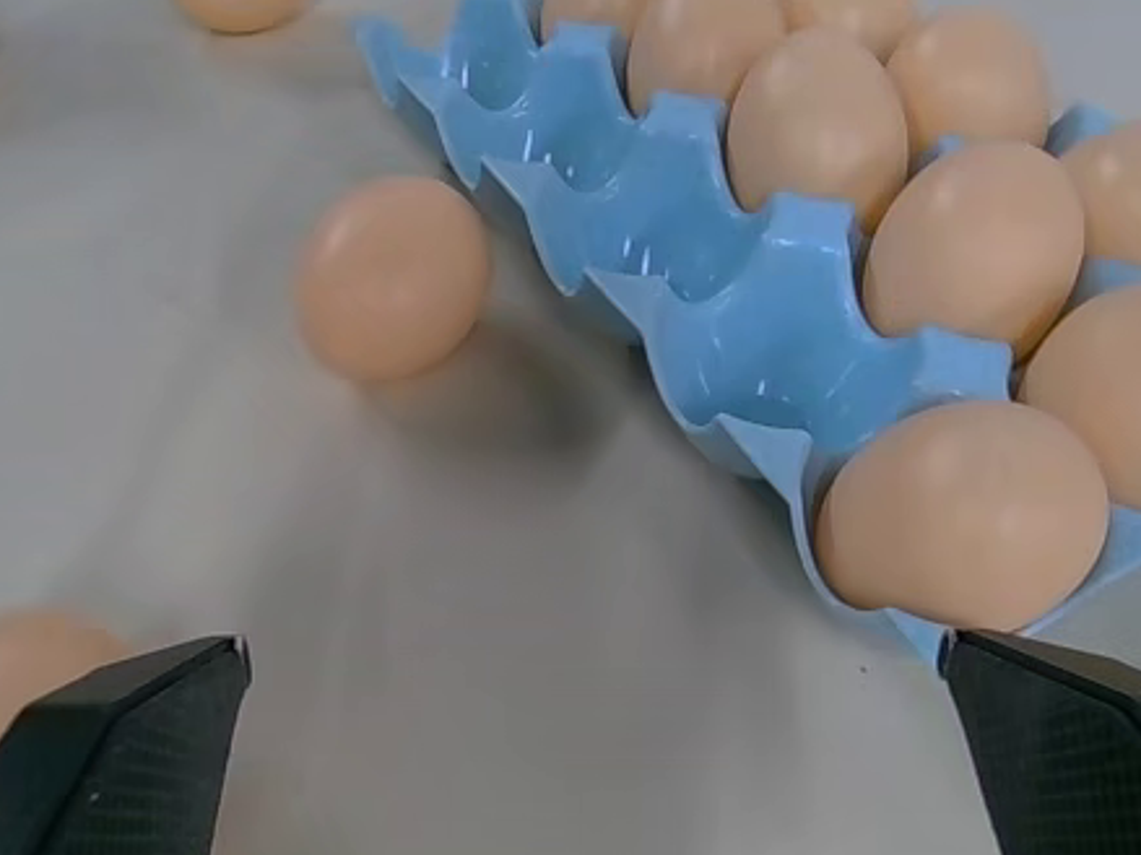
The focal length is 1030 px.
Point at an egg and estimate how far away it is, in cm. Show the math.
Pixel: (965, 521)
Edge pixels: (832, 485), (1102, 537)
Apparent size = √((1102 − 832)² + (537 − 485)²) = 275 px
True size ≈ 4.4 cm
Distance = focal length × true size ÷ apparent size = 1030 × 4.4 ÷ 275 = 16.5 cm
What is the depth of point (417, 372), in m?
0.221
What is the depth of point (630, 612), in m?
0.189
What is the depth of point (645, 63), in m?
0.253
